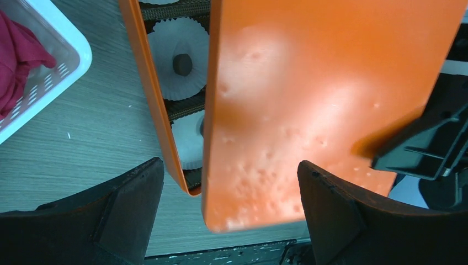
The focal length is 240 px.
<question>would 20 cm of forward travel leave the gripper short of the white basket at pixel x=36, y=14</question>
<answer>Nope</answer>
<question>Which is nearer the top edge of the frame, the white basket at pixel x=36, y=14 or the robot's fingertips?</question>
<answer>The white basket at pixel x=36, y=14</answer>
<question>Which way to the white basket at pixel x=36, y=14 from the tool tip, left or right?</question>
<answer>left</answer>
